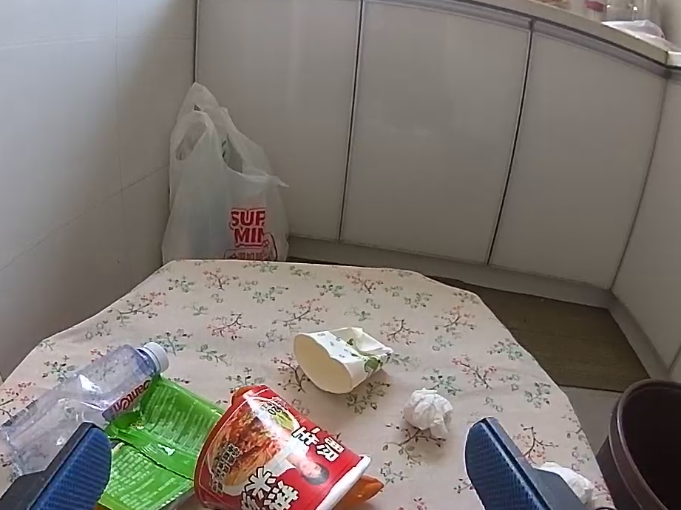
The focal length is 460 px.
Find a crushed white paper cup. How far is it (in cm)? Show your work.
Location: (340, 359)
Endpoints: (300, 366), (391, 354)
Size in pixels = √((391 - 300)² + (366 - 354)²) = 92 px
Physical size ≈ 9.2 cm
Distance from the camera = focal length × physical size / size in pixels = 460 × 9.2 / 92 = 46.0 cm
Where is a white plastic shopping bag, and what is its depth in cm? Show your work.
Location: (225, 188)
Endpoints: (169, 172), (271, 172)
Size in pixels = 271 - 169 = 102 px
Physical size ≈ 22.7 cm
Distance from the camera = focal length × physical size / size in pixels = 460 × 22.7 / 102 = 102.4 cm
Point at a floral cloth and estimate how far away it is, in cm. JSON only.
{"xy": [225, 318], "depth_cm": 54.6}
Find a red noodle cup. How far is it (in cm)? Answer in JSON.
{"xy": [270, 466], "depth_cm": 23.7}
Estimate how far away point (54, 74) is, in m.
0.552
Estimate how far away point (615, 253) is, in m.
1.020
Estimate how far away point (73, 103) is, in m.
0.618
